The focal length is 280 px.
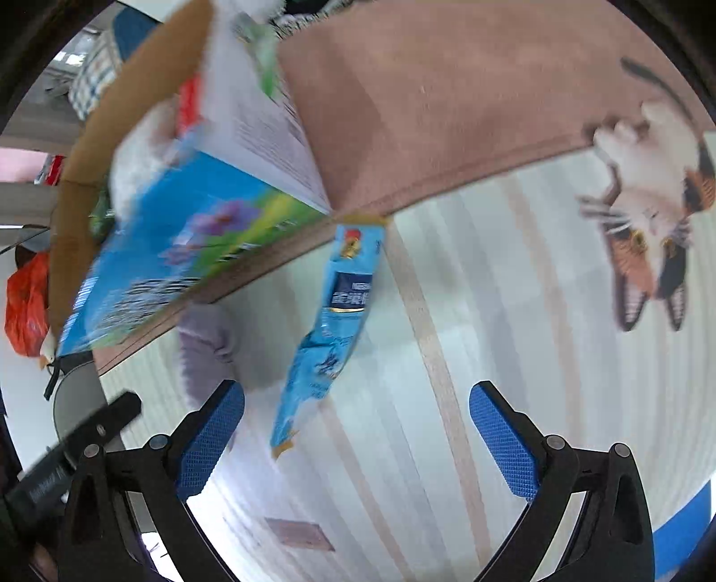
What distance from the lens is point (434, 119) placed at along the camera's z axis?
0.144 m

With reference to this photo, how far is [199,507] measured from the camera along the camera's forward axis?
0.852ft

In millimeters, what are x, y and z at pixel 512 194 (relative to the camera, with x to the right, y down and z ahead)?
(92, -64, 135)

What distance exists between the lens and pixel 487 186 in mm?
139

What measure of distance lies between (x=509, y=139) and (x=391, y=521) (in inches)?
11.47

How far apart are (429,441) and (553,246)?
0.472ft

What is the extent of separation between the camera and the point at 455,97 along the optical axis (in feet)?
0.452

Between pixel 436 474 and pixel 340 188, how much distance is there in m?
0.203

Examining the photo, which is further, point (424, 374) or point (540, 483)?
point (424, 374)

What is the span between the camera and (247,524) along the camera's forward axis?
0.755 feet

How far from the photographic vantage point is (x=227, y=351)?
190 mm

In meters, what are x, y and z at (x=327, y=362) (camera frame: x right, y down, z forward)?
(-0.017, 0.035, 0.163)

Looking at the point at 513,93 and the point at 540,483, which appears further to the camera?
the point at 513,93

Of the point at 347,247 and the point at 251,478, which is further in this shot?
the point at 251,478

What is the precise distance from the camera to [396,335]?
6.40 inches

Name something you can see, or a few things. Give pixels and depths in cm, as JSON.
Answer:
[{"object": "pink mat", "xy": [448, 90], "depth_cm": 13.8}, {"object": "blue snack packet", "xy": [331, 327], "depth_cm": 15.6}]

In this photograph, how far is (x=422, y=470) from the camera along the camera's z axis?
163mm

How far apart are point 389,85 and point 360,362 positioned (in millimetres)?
193
